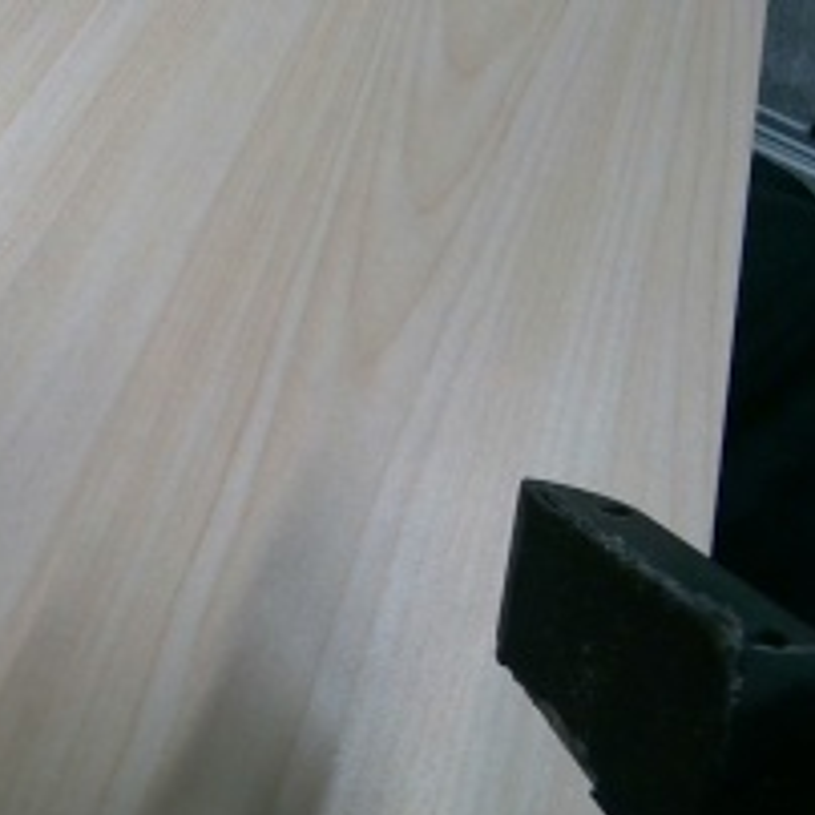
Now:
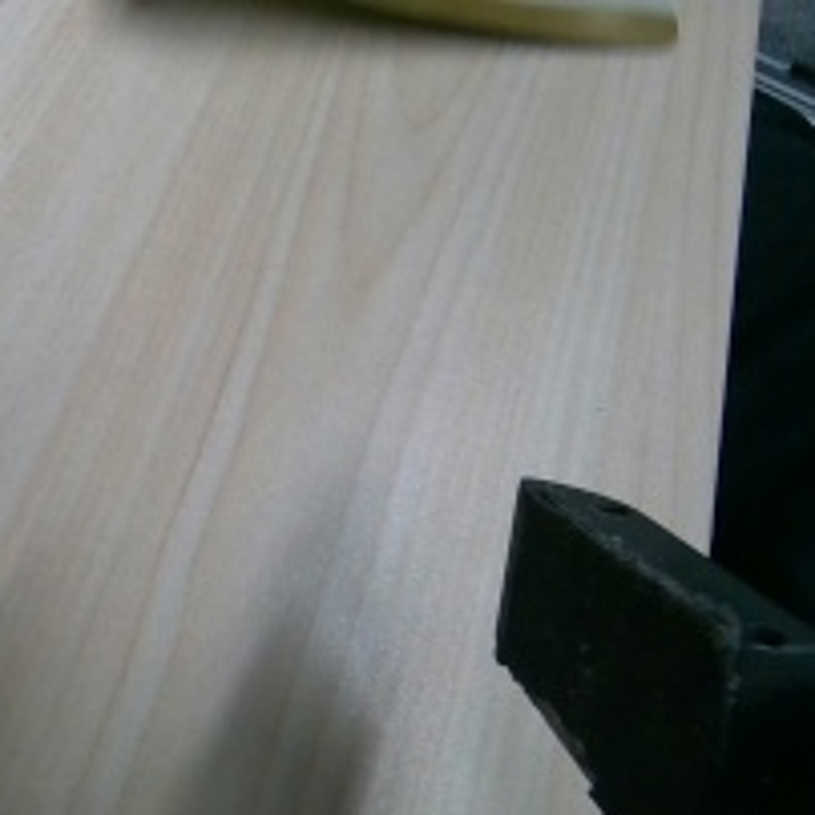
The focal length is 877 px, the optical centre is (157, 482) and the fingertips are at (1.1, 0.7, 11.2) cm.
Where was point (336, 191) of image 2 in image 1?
[345, 270]
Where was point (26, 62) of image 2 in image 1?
[53, 148]
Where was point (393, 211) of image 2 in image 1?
[399, 289]
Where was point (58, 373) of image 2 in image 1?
[76, 441]
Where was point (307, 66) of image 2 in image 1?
[318, 153]
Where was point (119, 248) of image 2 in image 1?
[137, 323]
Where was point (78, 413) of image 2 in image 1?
[95, 479]
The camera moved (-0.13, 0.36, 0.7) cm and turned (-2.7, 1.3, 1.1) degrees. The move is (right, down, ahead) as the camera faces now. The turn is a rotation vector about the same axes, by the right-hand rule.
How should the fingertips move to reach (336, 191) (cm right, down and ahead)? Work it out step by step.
Same point in image 1: (345, 270)
Lens distortion: small
Without the rotation = (345, 270) rotated by (2.7, -1.3, -1.1) degrees = (322, 223)
Disparity in y = 223 - 191 = 32 px
Pixels from centre = 223 - 482 = -259 px
Depth = (focal length * move down - pixels from centre * move ahead) / disparity = (877 * 0.36 - (-259) * 0.7) / 32 = (315.72 - (-181.3)) / 32 = 497.02 / 32 = 15.5 cm
Right of the camera = (x - centre x) * depth / focal length = (336 - 157) * 15.5 / 877 = 3.2 cm
Down from the camera = (y - centre y) * depth / focal length = (191 - 482) * 15.5 / 877 = -5.1 cm
Offset = (right, down, depth) - fingertips = (3.2, -5.1, 15.5) - (1.1, 0.7, 11.2) = (2.1, -5.8, 4.3) cm
Between the fingers? no
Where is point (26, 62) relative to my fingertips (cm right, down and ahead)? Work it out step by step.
Same point in image 1: (53, 148)
Lens distortion: small
Without the rotation = (53, 148) rotated by (2.7, -1.3, -1.1) degrees = (24, 101)
Disparity in y = 101 - 62 = 39 px
Pixels from centre = 101 - 482 = -381 px
Depth = (focal length * move down - pixels from centre * move ahead) / disparity = (877 * 0.36 - (-381) * 0.7) / 39 = (315.72 - (-266.7)) / 39 = 582.42 / 39 = 14.9 cm
Right of the camera = (x - centre x) * depth / focal length = (26 - 157) * 14.9 / 877 = -2.2 cm
Down from the camera = (y - centre y) * depth / focal length = (62 - 482) * 14.9 / 877 = -7.1 cm
Offset = (right, down, depth) - fingertips = (-2.2, -7.1, 14.9) - (1.1, 0.7, 11.2) = (-3.3, -7.8, 3.7) cm
Between the fingers? no
